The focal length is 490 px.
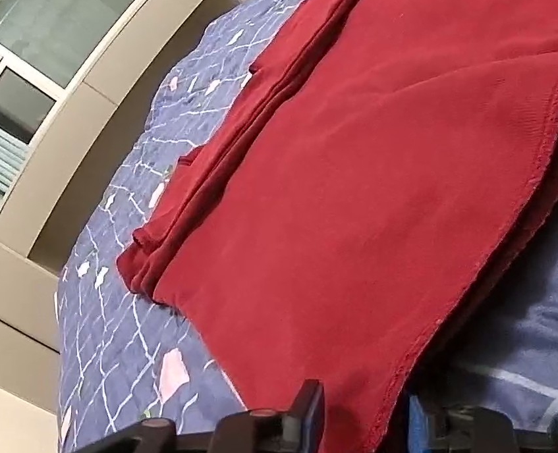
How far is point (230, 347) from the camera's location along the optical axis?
25.0 cm

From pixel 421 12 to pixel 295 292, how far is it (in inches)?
8.59

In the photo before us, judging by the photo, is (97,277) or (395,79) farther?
(97,277)

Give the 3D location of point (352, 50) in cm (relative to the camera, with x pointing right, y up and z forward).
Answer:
(5.6, 14.7, 38.6)

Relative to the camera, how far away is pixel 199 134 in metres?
0.73

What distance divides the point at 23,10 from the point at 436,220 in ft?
9.12

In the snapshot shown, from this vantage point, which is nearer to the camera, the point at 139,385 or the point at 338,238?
the point at 338,238

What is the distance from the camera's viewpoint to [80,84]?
1.75 m

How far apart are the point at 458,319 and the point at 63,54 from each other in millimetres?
2690

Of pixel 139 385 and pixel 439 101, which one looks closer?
pixel 439 101

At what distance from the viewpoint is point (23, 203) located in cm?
173.0

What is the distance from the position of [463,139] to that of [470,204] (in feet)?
0.12

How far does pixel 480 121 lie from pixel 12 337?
2005mm

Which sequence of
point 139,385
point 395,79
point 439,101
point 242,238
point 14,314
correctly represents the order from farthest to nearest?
1. point 14,314
2. point 139,385
3. point 242,238
4. point 395,79
5. point 439,101

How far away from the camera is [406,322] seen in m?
0.15

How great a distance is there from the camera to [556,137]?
0.14 metres

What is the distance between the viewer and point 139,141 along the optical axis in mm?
1360

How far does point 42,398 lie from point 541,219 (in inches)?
83.34

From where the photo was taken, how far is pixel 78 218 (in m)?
1.93

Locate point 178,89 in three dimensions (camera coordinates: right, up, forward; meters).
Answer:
(-0.275, 0.365, 1.265)

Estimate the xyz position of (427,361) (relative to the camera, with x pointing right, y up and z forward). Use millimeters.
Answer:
(44, -40, 139)

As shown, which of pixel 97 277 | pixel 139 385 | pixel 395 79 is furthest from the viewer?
pixel 97 277

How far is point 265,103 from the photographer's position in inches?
17.52
